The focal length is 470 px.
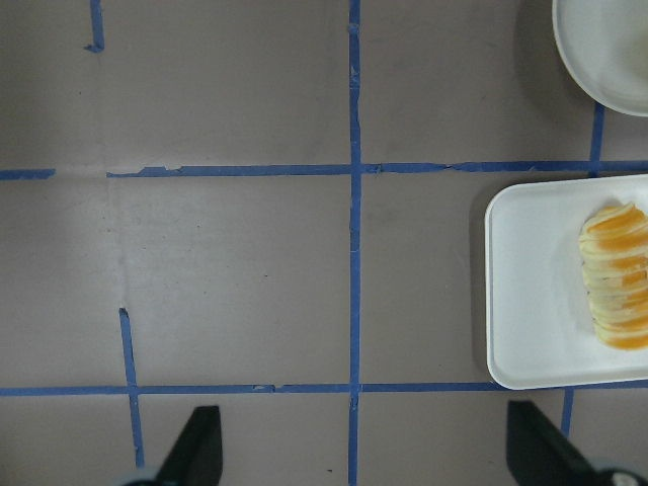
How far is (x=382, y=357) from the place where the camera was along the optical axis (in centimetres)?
51.1

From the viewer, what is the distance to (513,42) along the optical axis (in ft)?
1.462

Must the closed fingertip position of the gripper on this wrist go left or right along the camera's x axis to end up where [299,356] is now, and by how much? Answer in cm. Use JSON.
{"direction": "left", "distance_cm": 4.1}

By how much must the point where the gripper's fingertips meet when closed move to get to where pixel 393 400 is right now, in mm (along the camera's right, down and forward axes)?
(63, 117, 362)

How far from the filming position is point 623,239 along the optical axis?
0.444 m

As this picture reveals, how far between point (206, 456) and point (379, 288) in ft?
1.238

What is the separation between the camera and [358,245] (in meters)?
0.486

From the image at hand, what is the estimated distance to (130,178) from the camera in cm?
47.0

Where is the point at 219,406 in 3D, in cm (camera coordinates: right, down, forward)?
(-11.9, 18.2, 52.4)

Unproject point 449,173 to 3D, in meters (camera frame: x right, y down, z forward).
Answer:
(0.123, -0.069, 0.471)

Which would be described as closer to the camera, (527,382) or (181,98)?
(181,98)

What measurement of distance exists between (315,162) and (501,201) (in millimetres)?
192

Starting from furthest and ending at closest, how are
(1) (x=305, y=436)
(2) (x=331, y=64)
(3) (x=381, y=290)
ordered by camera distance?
(1) (x=305, y=436)
(3) (x=381, y=290)
(2) (x=331, y=64)

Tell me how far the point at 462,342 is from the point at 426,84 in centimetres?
27.0

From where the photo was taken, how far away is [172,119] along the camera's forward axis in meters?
0.459

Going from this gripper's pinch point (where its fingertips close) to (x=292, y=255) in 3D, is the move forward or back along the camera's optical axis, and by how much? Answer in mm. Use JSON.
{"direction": "forward", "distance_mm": 328}

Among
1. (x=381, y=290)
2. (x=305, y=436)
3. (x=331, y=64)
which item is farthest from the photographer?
(x=305, y=436)

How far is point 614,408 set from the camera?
1.717 feet

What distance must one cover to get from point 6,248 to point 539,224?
54.9 cm

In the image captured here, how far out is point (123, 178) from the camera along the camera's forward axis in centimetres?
47.0

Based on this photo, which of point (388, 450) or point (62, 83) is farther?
point (388, 450)

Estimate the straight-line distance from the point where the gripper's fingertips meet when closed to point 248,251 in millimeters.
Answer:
343

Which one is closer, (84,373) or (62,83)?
(62,83)

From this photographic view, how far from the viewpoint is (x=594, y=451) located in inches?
21.03

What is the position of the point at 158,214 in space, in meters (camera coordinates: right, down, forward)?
(-0.170, -0.029, 0.477)

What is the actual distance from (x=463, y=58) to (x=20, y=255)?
0.488 meters

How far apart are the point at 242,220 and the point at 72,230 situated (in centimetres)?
17.5
